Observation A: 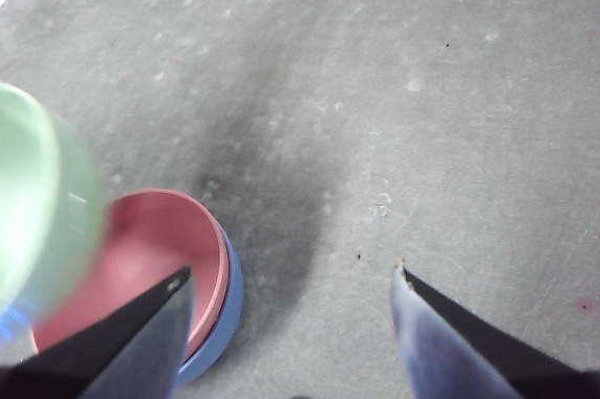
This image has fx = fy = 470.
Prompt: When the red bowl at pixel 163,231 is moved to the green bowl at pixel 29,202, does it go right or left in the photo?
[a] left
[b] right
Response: [a]

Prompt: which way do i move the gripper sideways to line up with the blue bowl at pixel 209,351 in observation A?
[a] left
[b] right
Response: [a]

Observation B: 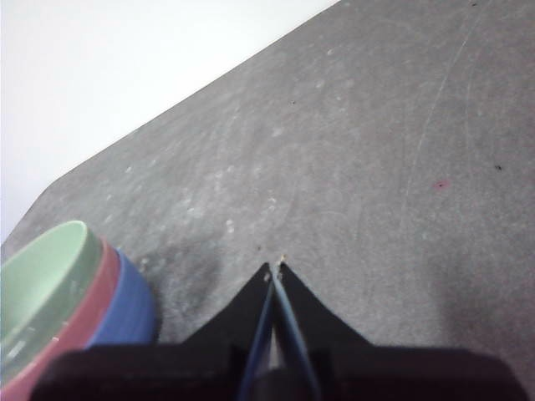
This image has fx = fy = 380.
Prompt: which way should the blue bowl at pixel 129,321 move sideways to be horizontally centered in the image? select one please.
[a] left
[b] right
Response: [b]

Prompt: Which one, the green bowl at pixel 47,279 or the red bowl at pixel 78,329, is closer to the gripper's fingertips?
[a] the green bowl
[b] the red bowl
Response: [b]

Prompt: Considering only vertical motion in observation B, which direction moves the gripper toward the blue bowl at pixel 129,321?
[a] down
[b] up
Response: [a]

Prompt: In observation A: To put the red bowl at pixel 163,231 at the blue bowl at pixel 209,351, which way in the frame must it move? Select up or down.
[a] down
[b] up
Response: [a]

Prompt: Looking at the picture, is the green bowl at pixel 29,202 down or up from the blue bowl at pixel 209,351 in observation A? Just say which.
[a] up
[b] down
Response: [a]

